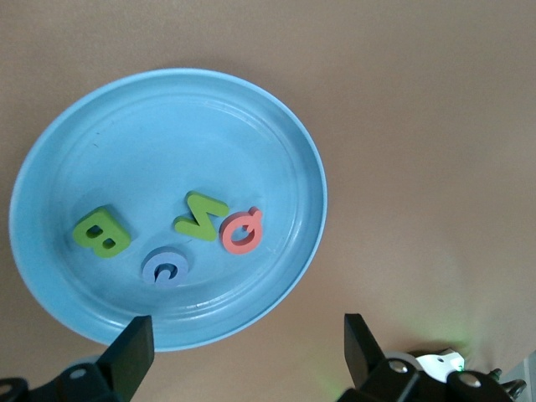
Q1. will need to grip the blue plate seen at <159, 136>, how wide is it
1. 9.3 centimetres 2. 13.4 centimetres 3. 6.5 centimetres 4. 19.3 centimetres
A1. 4

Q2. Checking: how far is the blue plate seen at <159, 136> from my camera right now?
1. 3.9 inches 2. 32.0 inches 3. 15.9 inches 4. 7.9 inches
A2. 4

